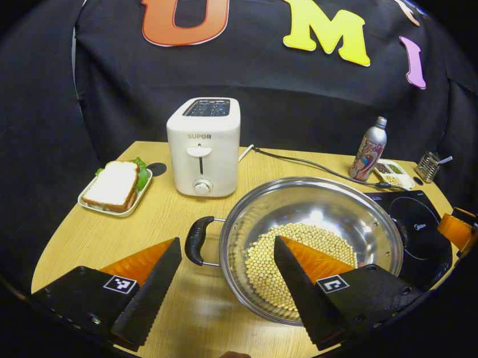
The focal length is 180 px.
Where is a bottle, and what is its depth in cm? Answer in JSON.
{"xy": [376, 137], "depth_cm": 32.2}
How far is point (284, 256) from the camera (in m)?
0.120
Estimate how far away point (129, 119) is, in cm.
53.1
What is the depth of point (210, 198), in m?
0.336
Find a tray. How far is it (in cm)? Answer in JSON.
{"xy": [111, 213], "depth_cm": 25.3}
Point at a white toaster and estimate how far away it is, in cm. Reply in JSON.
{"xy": [203, 125], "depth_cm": 26.0}
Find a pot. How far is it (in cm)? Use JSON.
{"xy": [313, 200], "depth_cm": 27.4}
